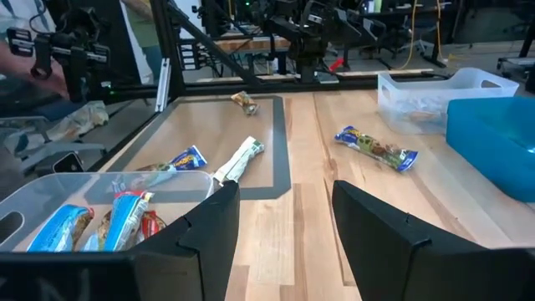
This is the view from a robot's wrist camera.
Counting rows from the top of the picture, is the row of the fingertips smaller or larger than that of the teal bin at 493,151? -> Larger
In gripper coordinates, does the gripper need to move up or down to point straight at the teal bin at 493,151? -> Down
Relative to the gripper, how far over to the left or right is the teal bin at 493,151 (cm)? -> Right 28.0 centimetres
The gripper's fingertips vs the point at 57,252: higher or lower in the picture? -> Higher
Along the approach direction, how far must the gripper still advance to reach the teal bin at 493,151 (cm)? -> ~22.6 centimetres
